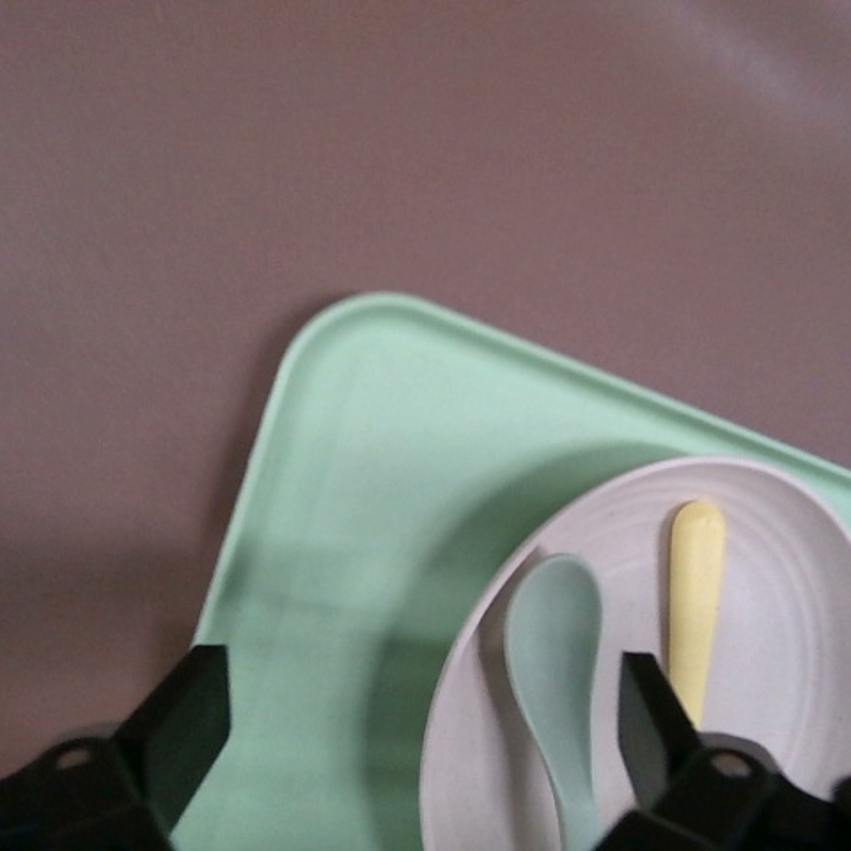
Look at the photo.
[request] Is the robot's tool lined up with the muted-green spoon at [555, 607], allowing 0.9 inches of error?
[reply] no
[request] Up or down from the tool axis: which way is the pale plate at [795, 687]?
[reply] down
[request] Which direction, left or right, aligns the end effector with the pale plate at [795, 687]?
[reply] right
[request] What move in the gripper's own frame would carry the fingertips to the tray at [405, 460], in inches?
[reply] 0.4 left, 1.9 up and 2.3 forward
